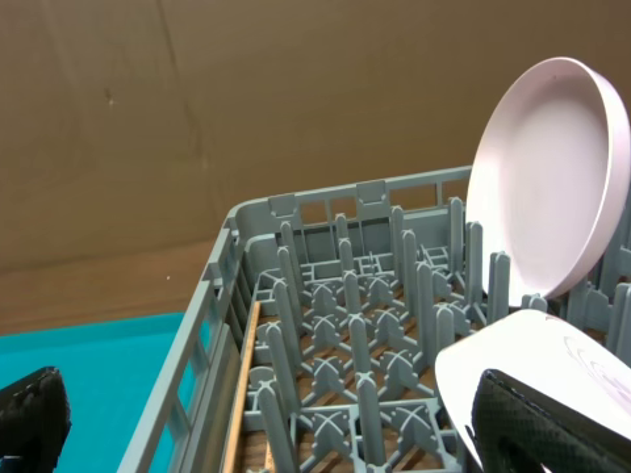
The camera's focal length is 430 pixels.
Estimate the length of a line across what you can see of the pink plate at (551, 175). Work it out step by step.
Real size ≈ 16.4 cm
Edge pixels: (509, 303), (587, 67)
Size in the image = √((587 − 509)² + (303 − 67)²) = 249 px
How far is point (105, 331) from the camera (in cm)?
45.5
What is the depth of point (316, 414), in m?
0.283
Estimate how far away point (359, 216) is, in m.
0.455
